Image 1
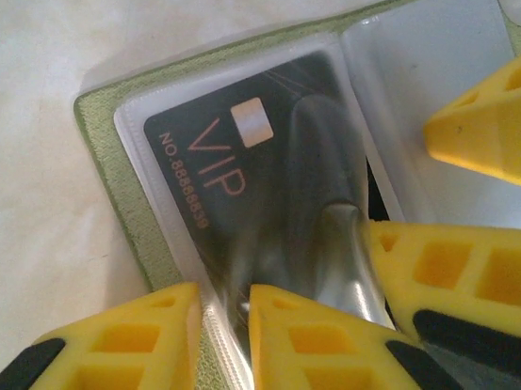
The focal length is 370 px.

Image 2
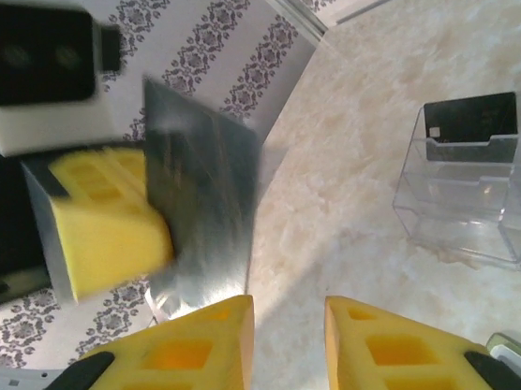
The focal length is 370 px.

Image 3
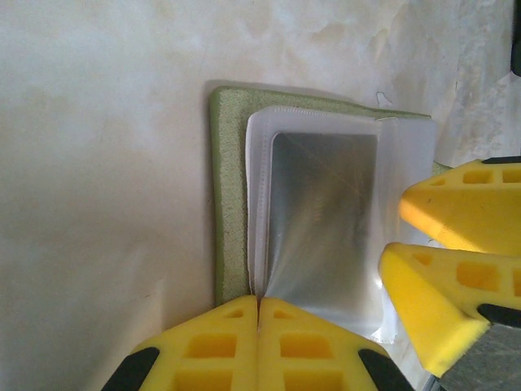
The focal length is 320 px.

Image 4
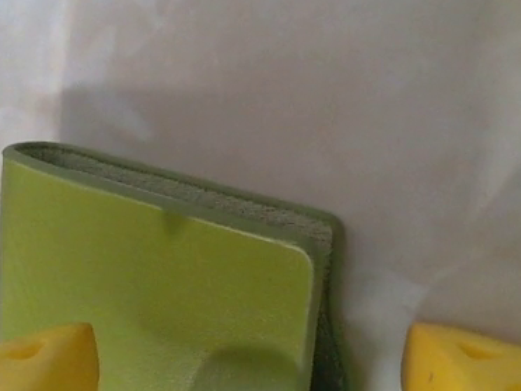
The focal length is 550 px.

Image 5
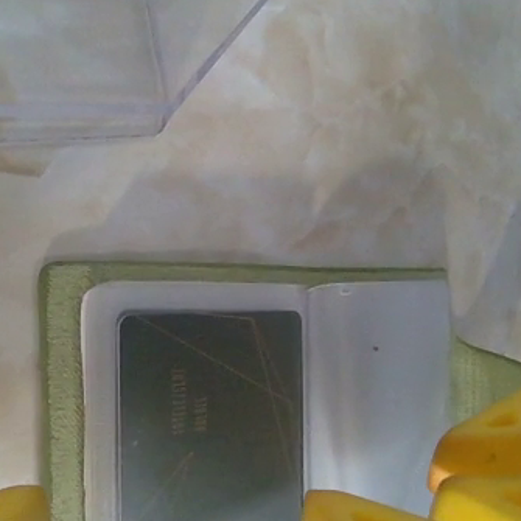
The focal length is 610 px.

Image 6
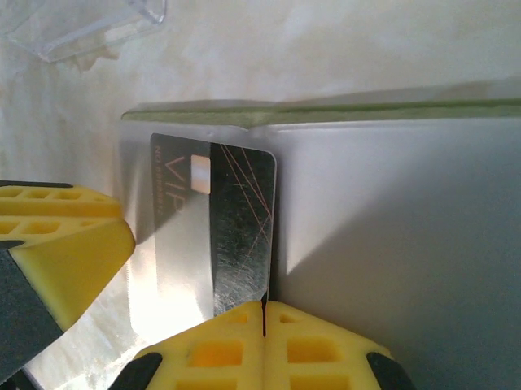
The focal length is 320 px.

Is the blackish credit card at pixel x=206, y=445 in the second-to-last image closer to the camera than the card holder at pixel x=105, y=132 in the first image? No.
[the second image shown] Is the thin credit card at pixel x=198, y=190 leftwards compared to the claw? Yes.
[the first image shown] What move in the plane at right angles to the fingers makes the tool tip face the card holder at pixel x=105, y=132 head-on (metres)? 0.03 left, 0.04 up
